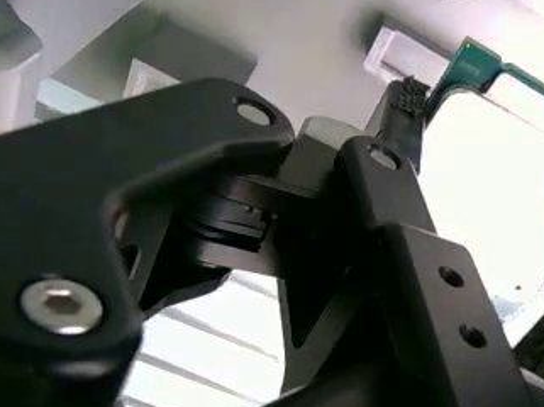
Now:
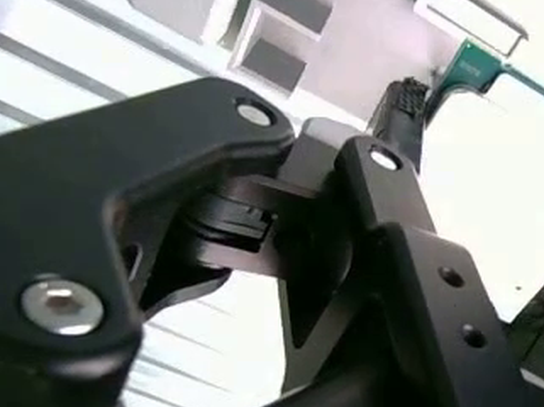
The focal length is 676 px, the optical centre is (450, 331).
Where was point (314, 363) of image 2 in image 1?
on the gripper
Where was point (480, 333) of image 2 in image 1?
on the gripper
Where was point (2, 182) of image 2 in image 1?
on the gripper
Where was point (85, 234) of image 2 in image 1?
on the gripper
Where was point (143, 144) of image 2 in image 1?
on the gripper
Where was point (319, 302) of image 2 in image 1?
on the gripper
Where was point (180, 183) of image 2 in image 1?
on the gripper
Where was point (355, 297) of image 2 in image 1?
on the gripper
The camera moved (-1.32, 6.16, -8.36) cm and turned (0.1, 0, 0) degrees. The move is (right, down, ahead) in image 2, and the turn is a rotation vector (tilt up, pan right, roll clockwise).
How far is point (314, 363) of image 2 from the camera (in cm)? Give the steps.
Match in image 1: it moves with the camera, so can't triangulate
Depth ~ 10.6 cm
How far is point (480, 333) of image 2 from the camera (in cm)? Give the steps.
Match in image 1: it moves with the camera, so can't triangulate
Depth ~ 8.7 cm
